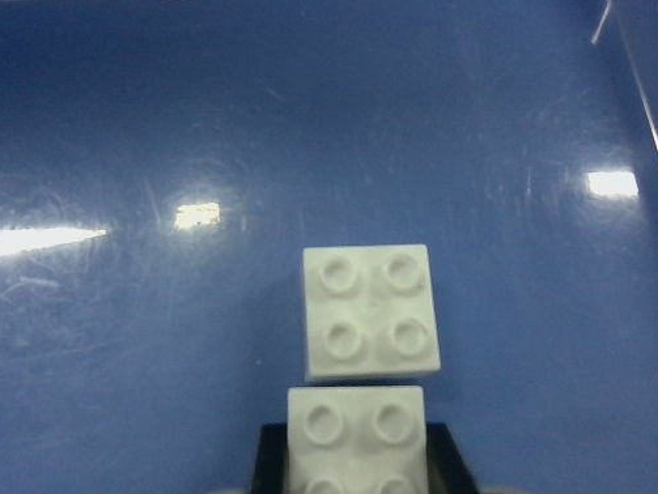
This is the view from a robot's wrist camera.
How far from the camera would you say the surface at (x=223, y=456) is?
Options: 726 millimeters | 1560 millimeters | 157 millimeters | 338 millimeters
157 millimeters
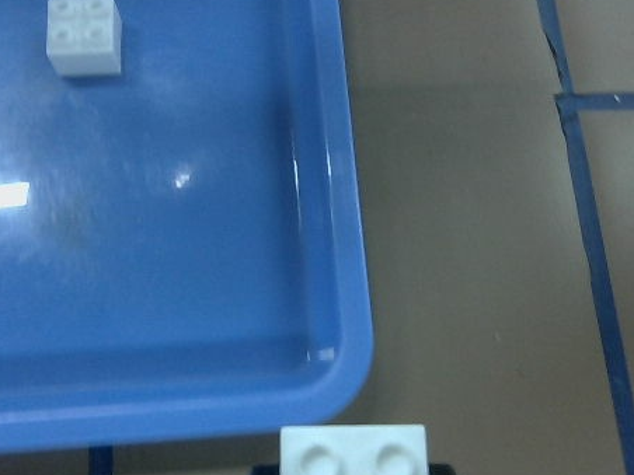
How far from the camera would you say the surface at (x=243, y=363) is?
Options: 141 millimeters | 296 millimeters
296 millimeters
